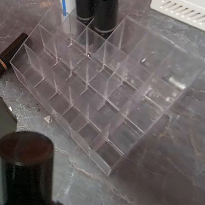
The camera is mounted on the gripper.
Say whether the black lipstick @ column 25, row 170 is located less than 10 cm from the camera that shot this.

Yes

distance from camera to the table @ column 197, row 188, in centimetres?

24.2 cm

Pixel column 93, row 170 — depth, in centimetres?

23.9 cm

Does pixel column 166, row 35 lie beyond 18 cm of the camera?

Yes

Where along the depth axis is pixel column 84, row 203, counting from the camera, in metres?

0.227 m

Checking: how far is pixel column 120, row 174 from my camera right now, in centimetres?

24.1 cm

